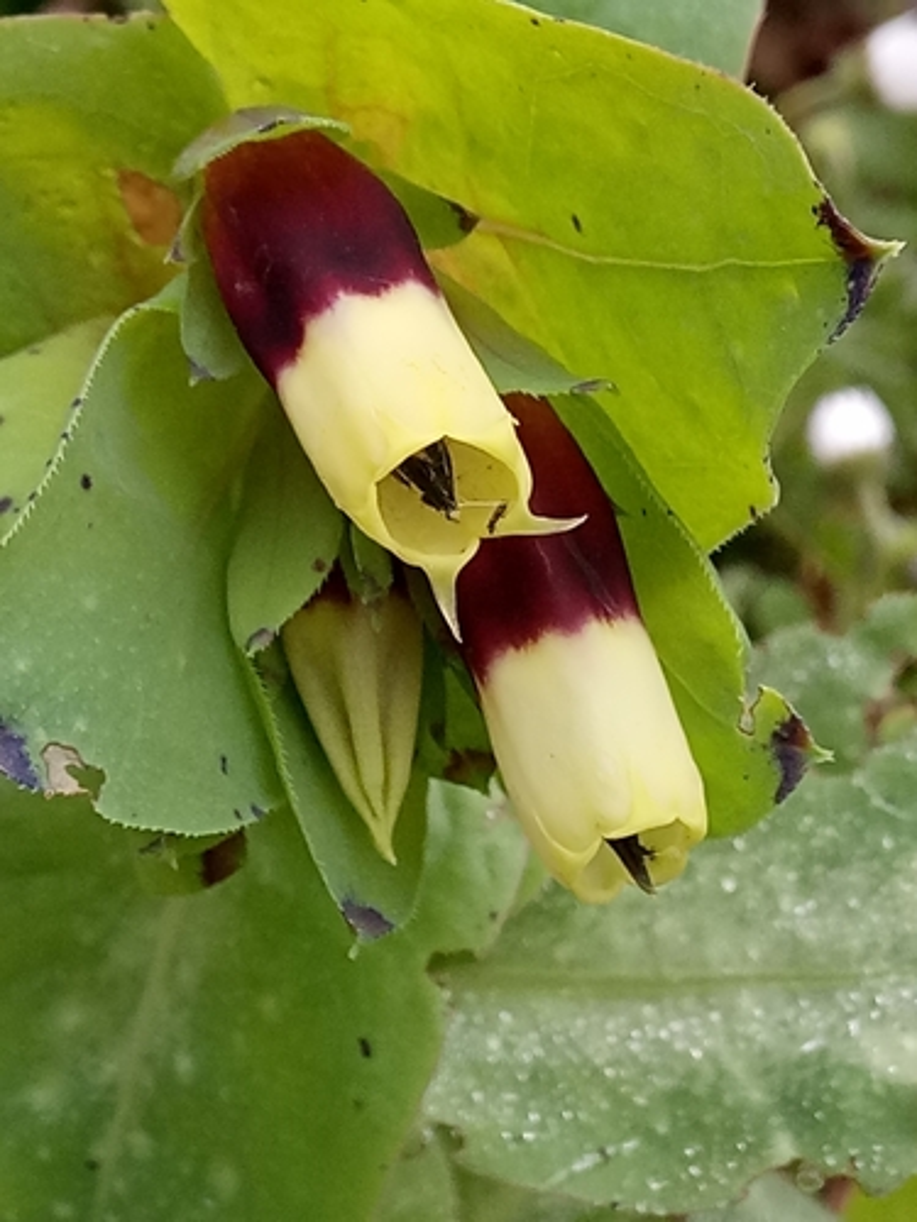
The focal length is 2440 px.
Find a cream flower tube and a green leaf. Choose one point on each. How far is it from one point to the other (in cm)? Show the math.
Cream flower tube: at (575, 685), depth ≈ 11.0 cm
Green leaf: at (693, 639), depth ≈ 11.9 cm
Gap in the image plane ≈ 0.6 cm
Depth gap = 11.9 − 11.0 = 0.9 cm
Total distance = √(gap in the image plane² + depth gap²) = √(0.6² + 0.9²) = 1.1 cm
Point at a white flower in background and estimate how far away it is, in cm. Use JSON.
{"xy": [849, 426], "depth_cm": 25.5}
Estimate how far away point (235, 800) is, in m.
0.11
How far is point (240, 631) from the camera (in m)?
0.11
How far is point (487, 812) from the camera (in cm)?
15.2
